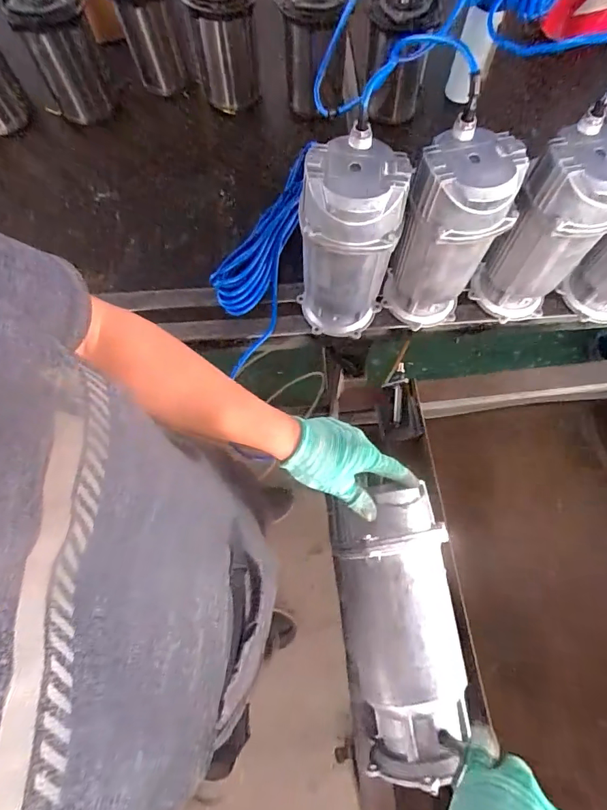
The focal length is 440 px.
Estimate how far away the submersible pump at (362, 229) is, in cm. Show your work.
Edges: (368, 122), (330, 336)
Real size ≈ 31.0 cm
Size in pixels = √((368 - 330)² + (336 - 122)²) = 217 px
Distance from the camera = focal length · real size / size in pixels = 440 · 31.0 / 217 = 62.9 cm
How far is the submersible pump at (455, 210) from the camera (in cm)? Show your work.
Edges: (475, 122), (416, 329)
Real size ≈ 31.2 cm
Size in pixels = √((475 - 416)² + (329 - 122)²) = 215 px
Distance from the camera = focal length · real size / size in pixels = 440 · 31.2 / 215 = 63.9 cm
